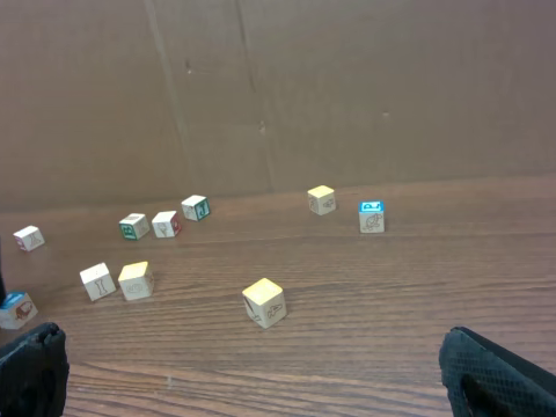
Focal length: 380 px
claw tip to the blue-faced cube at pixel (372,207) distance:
0.400 metres
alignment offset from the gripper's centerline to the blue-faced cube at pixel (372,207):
right by 0.135 metres, down by 0.124 metres
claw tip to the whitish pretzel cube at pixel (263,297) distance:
0.264 metres
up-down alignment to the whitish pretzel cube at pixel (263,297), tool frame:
down by 0.153 metres
